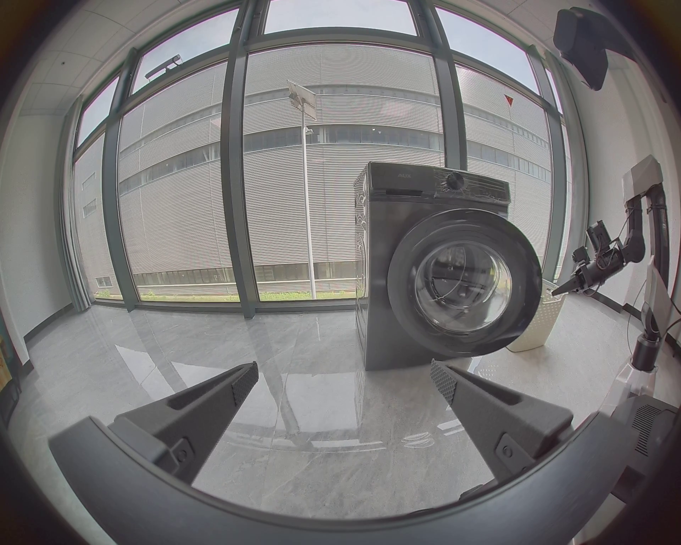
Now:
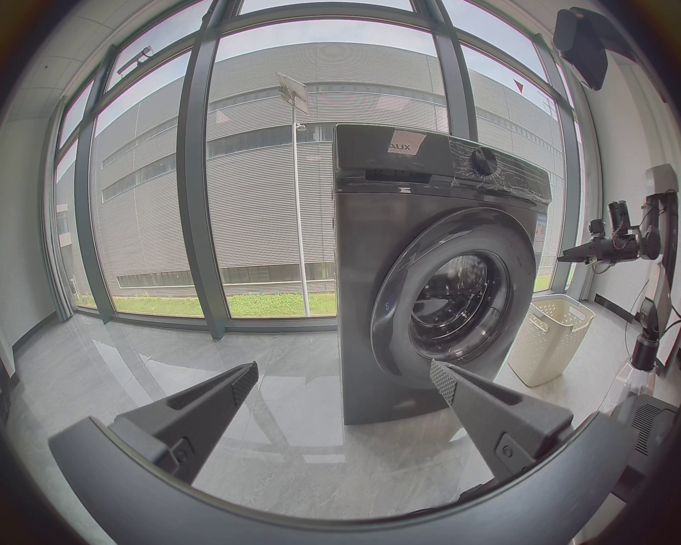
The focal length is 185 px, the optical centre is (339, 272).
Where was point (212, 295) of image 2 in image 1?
[247, 278]
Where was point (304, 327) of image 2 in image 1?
[325, 306]
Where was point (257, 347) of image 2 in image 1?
[286, 323]
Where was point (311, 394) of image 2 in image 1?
[337, 352]
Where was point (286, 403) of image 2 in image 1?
[317, 359]
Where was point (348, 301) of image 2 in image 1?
[374, 264]
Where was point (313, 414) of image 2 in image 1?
[340, 365]
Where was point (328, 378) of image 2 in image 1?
[348, 341]
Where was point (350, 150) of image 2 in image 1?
[378, 177]
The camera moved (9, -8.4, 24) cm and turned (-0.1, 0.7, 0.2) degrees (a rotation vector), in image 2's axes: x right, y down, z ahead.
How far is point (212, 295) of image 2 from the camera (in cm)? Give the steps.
In image 1: (247, 278)
Lens distortion: too large to triangulate
Depth ≈ 93.8 cm
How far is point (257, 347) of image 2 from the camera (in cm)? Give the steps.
In image 1: (286, 323)
Lens distortion: too large to triangulate
Depth ≈ 93.6 cm
